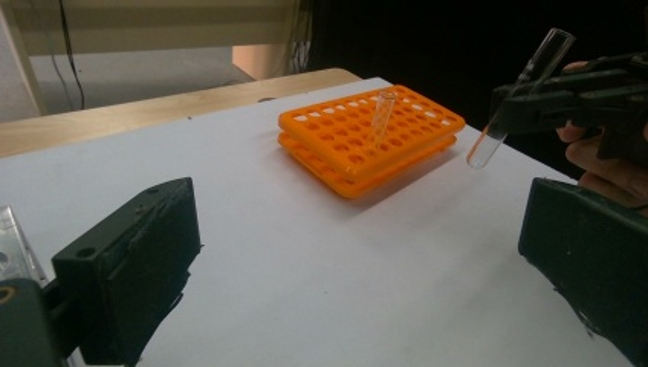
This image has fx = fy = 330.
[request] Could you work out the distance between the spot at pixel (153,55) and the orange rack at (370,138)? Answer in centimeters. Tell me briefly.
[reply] I get 231.5 cm.
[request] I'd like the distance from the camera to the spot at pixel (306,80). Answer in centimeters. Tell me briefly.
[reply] The depth is 63.3 cm.
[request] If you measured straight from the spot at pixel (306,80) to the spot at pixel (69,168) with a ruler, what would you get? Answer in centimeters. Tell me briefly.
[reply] It comes to 42.5 cm.
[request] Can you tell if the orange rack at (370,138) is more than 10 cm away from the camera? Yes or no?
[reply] yes
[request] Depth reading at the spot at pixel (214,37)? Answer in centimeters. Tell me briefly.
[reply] The depth is 159.5 cm.
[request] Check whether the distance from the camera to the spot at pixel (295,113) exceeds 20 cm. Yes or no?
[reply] yes
